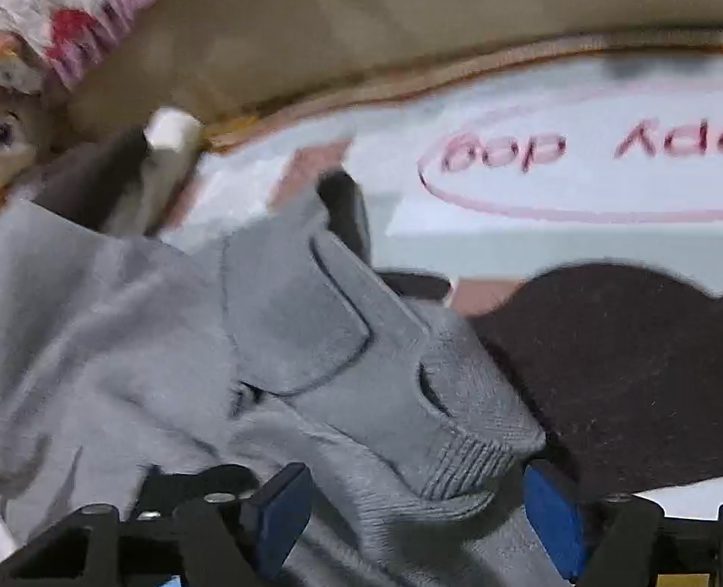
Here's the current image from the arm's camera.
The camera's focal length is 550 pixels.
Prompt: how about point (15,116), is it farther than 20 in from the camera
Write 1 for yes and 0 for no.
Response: 1

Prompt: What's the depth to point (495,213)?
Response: 11.6 in

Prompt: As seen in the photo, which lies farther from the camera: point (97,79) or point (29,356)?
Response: point (97,79)

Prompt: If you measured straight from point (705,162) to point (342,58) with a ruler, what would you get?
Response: 12.8 in

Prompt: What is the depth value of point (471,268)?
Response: 11.1 in

